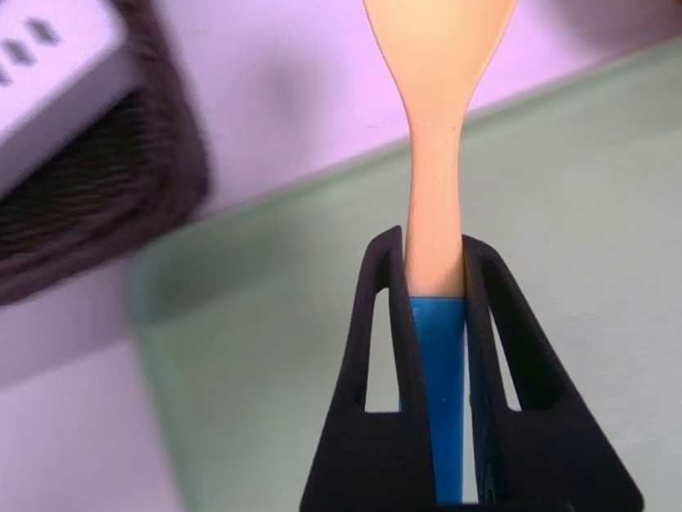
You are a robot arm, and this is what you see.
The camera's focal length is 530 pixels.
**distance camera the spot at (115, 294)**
That's 30.4 cm.

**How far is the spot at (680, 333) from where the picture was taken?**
23.9 cm, roughly.

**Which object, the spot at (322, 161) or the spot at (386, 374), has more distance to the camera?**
The more distant is the spot at (322, 161).

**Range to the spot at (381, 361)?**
Estimated at 25.3 cm.

